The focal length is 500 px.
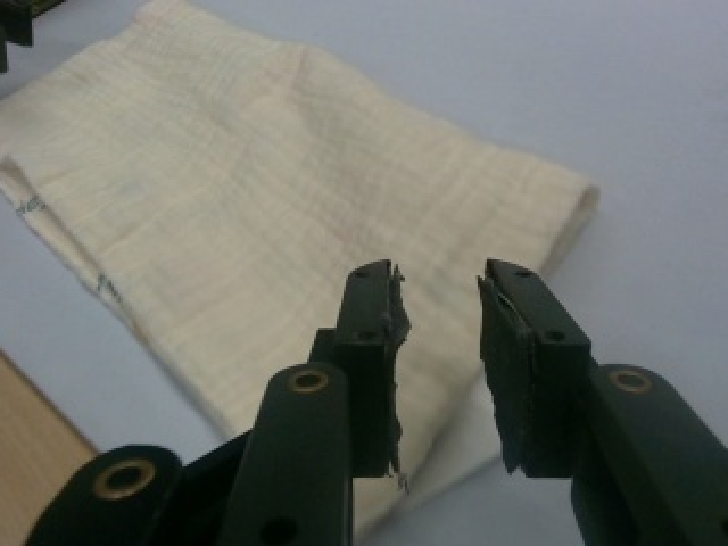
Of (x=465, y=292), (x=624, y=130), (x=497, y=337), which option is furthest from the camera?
(x=624, y=130)

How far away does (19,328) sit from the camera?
197 millimetres

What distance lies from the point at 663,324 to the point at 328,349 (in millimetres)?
114

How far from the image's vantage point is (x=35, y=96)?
11.35 inches

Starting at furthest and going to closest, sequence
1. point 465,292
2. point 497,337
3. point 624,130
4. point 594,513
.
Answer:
point 624,130
point 465,292
point 497,337
point 594,513

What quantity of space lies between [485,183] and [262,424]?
134 millimetres

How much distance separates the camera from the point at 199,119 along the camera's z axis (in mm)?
248

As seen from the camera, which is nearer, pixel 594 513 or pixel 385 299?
pixel 594 513

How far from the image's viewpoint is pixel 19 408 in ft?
0.591

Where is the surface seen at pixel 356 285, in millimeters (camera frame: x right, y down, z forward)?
(-1, 2, 96)

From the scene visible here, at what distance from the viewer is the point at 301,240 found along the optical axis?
0.188 m

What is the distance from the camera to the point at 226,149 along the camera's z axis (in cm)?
23.0

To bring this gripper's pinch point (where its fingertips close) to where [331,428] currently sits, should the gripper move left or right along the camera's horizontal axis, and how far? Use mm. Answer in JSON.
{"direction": "left", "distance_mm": 20}

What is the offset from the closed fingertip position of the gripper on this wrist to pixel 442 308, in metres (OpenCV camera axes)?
(0.008, 0.005, 0.041)

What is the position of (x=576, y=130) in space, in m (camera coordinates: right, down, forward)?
(0.088, -0.059, 0.198)

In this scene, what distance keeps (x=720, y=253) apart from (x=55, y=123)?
0.310 metres

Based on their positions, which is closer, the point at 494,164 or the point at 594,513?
the point at 594,513

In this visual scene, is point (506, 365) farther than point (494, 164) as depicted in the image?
No

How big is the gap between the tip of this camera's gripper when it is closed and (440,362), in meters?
0.031

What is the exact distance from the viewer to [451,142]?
0.612ft

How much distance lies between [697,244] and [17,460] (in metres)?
0.237

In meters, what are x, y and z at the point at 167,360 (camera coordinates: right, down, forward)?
(-0.066, 0.030, 0.171)

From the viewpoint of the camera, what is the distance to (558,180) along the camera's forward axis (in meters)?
0.166

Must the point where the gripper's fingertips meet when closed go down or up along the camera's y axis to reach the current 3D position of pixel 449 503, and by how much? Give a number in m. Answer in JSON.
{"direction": "down", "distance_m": 0.056}

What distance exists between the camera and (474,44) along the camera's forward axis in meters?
0.247

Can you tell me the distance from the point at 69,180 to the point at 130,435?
13.5 centimetres
